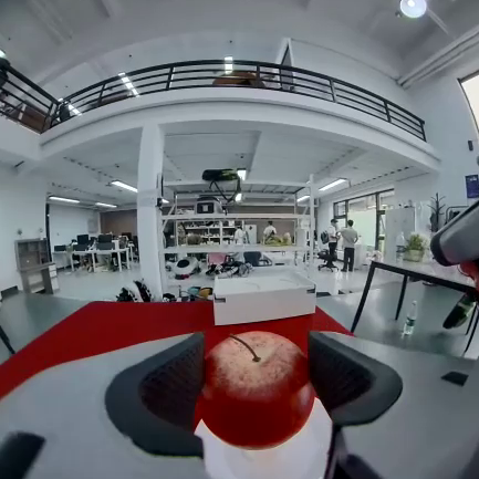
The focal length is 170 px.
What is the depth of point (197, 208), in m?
2.097
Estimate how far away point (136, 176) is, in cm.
375.8
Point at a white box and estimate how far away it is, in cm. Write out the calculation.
Position in the image: (264, 301)
Endpoints: (213, 303), (316, 293)
Span in pixels = √((316 - 213)² + (303 - 293)²) = 103 px
Real span ≈ 24.0 cm
Depth = focal length · real span / span in pixels = 170 · 24.0 / 103 = 39.6 cm
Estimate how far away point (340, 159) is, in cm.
326.9
